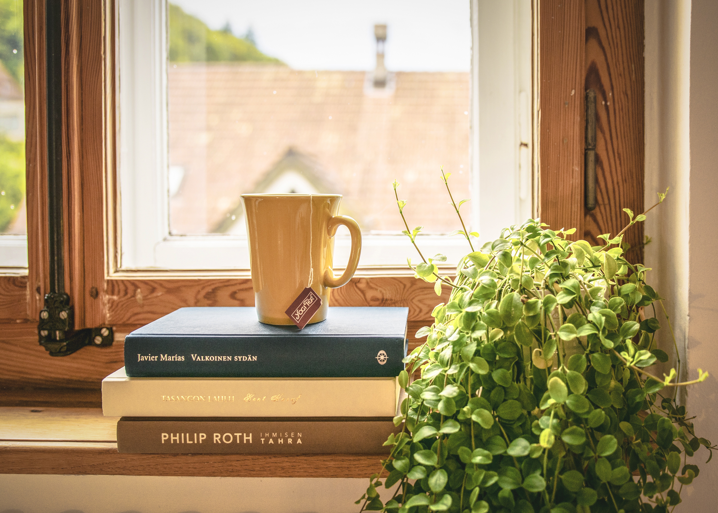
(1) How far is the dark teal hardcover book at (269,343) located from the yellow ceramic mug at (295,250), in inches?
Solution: 2.9 in
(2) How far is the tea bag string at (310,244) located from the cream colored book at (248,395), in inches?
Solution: 4.8 in
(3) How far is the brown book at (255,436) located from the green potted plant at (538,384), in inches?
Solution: 8.1 in
